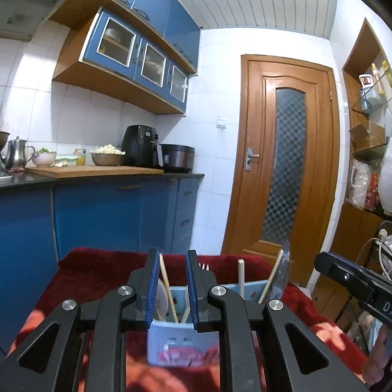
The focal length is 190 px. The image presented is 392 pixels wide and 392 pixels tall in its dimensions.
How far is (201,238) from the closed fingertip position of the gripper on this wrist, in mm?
1565

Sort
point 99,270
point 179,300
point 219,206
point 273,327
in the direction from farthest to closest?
point 219,206
point 99,270
point 179,300
point 273,327

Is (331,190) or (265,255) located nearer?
(331,190)

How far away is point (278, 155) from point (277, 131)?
198 millimetres

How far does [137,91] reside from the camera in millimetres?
1030

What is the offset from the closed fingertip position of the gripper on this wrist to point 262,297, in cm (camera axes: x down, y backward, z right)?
(10.9, -11.4, 12.2)

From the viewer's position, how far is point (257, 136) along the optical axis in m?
1.387

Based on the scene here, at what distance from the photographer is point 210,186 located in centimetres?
157.9

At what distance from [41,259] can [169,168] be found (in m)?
1.094

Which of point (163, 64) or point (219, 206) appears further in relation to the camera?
point (219, 206)

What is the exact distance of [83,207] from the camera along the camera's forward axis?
1.848ft

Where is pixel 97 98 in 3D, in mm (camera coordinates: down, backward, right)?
(-671, -1006, -641)

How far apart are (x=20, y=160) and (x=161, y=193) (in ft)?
2.590

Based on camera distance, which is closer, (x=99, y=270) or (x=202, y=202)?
(x=99, y=270)

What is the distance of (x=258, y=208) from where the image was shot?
1.448 m

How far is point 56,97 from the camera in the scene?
28.55 inches

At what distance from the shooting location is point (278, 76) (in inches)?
48.70

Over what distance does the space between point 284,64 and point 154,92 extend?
1161 mm

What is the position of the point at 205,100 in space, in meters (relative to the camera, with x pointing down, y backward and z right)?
(-0.842, -1.496, 0.100)

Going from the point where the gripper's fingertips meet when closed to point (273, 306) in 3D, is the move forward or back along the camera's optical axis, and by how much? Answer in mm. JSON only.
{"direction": "back", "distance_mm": 63}

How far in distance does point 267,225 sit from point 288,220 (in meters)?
0.190

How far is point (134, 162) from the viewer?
1.101m

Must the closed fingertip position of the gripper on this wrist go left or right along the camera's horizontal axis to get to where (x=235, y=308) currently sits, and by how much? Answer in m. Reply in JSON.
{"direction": "right", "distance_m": 0.033}

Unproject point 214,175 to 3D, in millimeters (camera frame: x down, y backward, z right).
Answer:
(-173, -1553, 161)

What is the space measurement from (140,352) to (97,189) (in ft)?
1.860

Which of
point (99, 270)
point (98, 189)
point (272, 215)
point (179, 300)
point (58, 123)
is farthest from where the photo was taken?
point (272, 215)

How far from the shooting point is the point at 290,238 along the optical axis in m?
1.366
